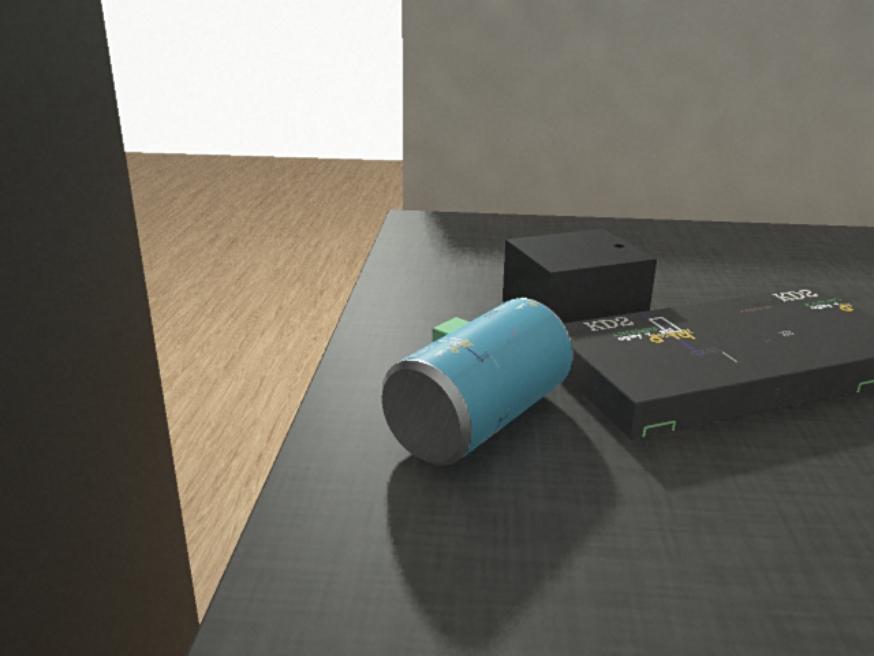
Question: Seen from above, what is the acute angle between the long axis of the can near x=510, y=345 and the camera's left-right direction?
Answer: 52 deg

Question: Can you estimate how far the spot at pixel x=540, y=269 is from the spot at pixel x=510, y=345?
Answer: 15 centimeters

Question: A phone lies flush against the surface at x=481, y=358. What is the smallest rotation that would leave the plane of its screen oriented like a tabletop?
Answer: 30 deg

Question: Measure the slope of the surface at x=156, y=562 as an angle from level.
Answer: 90 deg

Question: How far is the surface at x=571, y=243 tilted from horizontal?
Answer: 0 deg

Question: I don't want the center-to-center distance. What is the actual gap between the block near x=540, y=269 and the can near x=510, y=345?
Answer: 7 centimeters

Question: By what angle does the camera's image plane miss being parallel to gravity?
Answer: 25 deg

